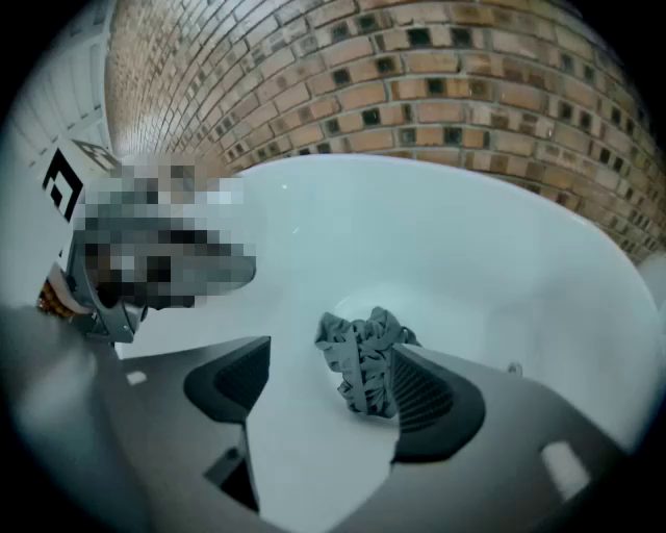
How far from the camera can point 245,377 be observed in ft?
0.19

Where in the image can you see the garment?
(358,358)
